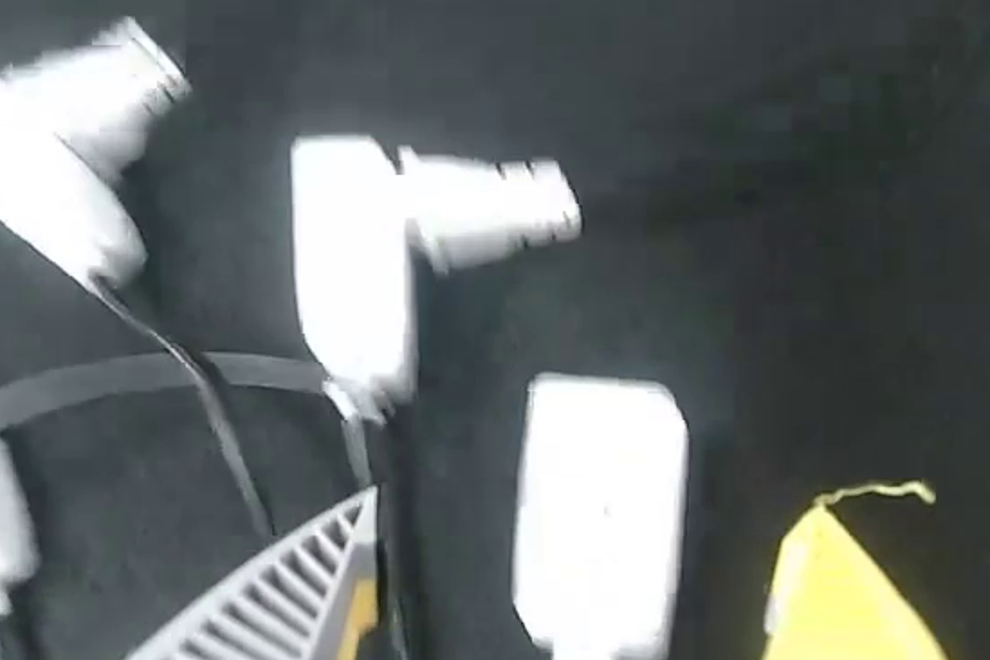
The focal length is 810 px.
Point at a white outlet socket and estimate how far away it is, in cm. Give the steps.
Position in the image: (599, 500)
Opposite edges: (515, 534), (682, 547)
Size in the image = √((682 - 515)² + (547 - 534)²) = 168 px
Real size ≈ 3.4 cm
Depth = focal length × real size / size in the image = 810 × 3.4 / 168 = 16.4 cm
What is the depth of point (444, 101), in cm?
23.1
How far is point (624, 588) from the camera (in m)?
0.162
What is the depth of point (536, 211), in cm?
20.2
